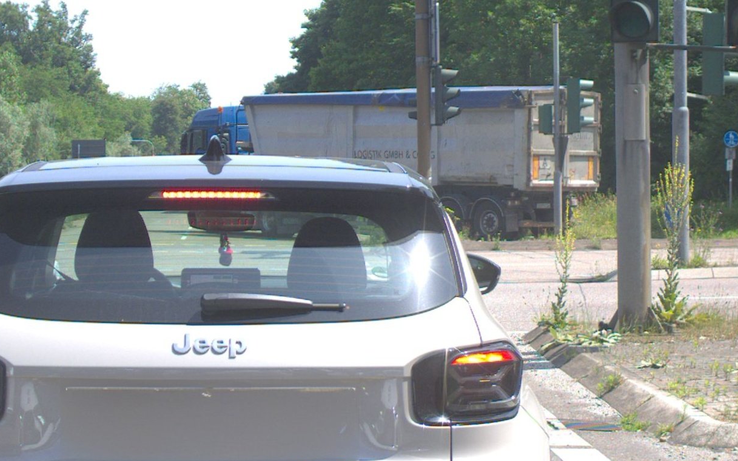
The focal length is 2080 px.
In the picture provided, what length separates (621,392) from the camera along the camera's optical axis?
1379 centimetres

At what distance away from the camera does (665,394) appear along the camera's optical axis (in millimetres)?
13035

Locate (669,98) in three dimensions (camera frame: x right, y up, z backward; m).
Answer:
(9.25, 4.05, -64.29)

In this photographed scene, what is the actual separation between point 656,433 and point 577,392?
7.33 feet

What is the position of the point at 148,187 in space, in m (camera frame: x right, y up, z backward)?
(-0.55, 0.11, -5.17)

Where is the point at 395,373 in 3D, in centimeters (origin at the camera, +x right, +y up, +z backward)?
(6, -34, -497)

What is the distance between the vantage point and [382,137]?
173ft

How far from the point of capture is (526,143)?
49.2 metres

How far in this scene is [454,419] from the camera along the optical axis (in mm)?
5020

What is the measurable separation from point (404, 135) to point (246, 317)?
44843mm

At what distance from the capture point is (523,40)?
68993 mm

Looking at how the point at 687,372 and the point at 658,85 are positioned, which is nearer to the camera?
the point at 687,372

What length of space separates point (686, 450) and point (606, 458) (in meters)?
0.64

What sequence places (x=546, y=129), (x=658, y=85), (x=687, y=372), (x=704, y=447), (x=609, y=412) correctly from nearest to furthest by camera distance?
(x=704, y=447) → (x=609, y=412) → (x=687, y=372) → (x=546, y=129) → (x=658, y=85)

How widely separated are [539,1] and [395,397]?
6370cm

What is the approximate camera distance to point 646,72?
210 feet

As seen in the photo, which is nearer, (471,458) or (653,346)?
(471,458)

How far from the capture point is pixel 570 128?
42759 mm

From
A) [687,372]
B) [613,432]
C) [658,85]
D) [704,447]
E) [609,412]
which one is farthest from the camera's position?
[658,85]

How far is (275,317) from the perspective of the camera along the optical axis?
24.3 ft

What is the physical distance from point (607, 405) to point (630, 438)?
173 cm

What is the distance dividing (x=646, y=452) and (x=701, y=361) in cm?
383

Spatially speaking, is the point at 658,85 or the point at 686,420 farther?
the point at 658,85
